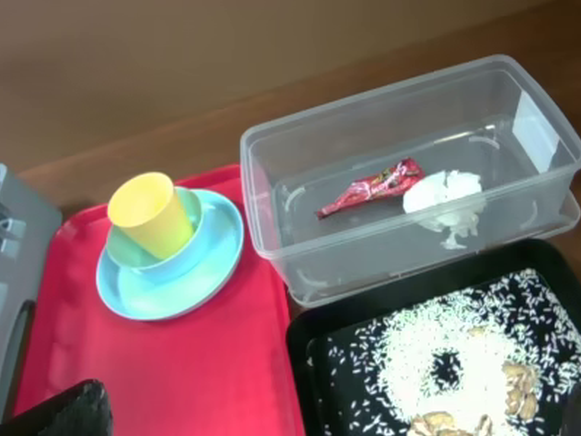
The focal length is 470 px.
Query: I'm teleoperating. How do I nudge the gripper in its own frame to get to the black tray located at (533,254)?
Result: right by 0.191 metres, down by 0.142 metres and forward by 0.342 metres
